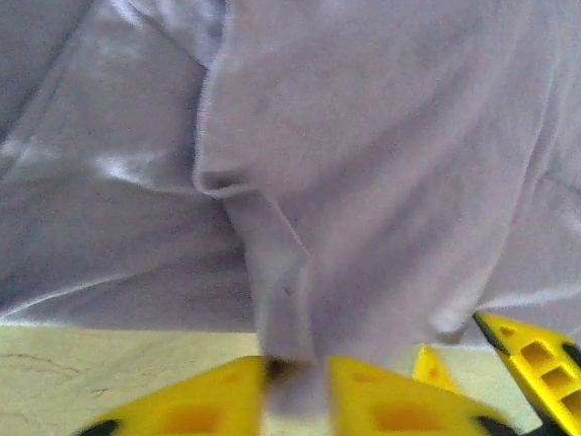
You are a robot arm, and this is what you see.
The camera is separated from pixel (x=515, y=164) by 0.20 m.
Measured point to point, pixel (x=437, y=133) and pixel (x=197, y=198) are 0.10 m apart.
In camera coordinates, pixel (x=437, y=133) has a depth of 0.16 m.
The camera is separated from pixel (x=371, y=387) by 0.07 m.
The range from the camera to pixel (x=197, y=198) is 0.13 m.
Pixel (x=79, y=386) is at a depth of 0.14 m.
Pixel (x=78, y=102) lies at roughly 0.10 m from the camera.
